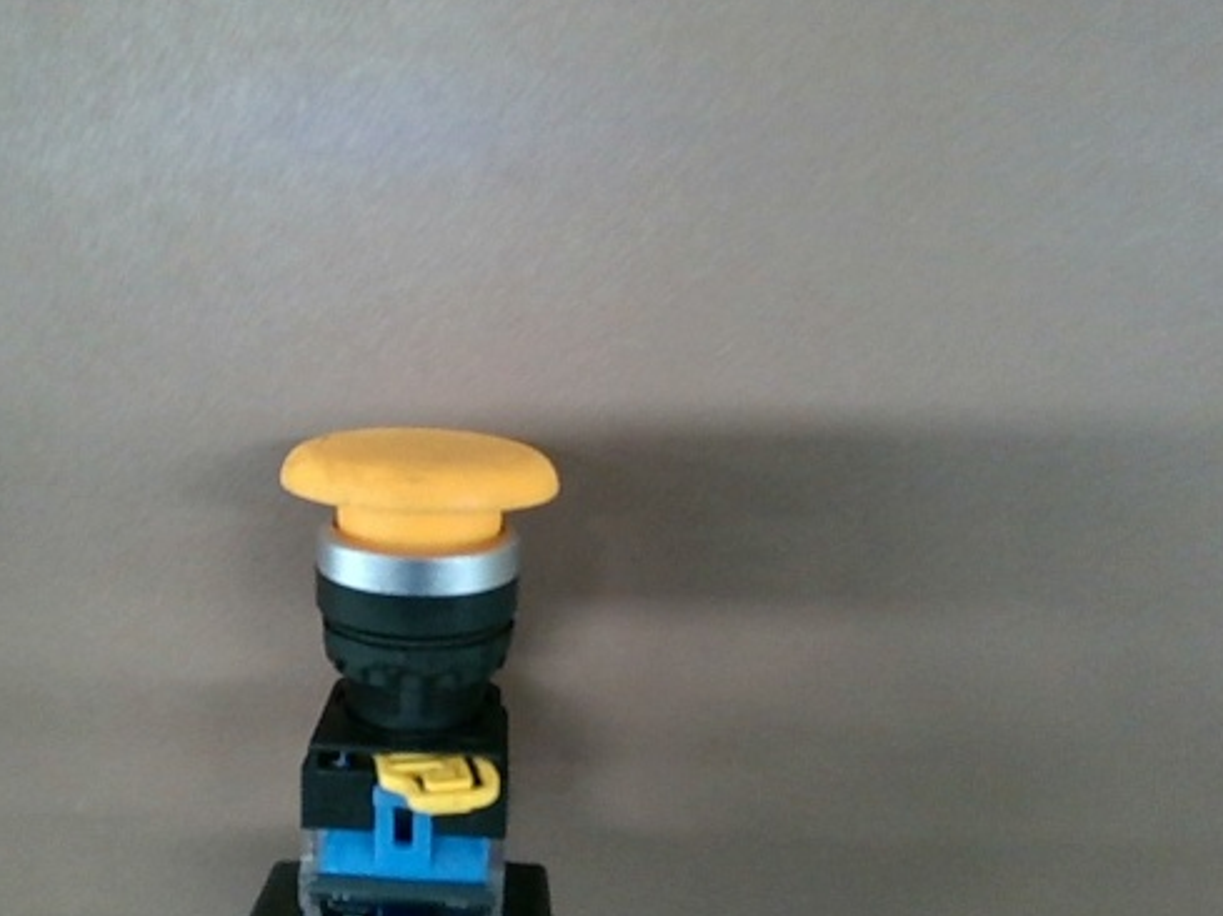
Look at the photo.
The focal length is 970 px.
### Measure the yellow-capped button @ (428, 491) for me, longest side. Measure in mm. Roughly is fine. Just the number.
37

